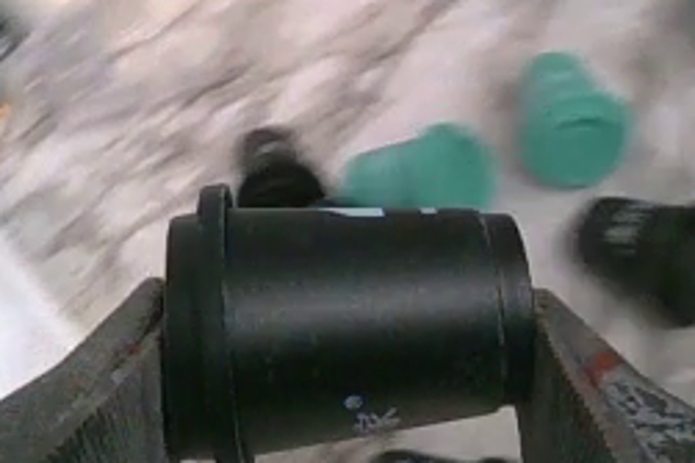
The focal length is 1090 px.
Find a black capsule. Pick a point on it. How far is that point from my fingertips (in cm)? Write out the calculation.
Where the fingertips would meet: at (327, 309), depth ≈ 15.0 cm
Black capsule: at (353, 334), depth ≈ 12.9 cm
Forward = object depth - fingertip depth = 12.9 - 15.0 = -2.1 cm
Right of the fingertips ≈ 0.4 cm
Down from the fingertips ≈ 0.0 cm
Distance = √(forward² + right² + down²) = √((-2.1)² + 0.4² + 0.0²) = 2.1 cm
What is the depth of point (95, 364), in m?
0.11
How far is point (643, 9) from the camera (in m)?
0.40
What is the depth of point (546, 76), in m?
0.36
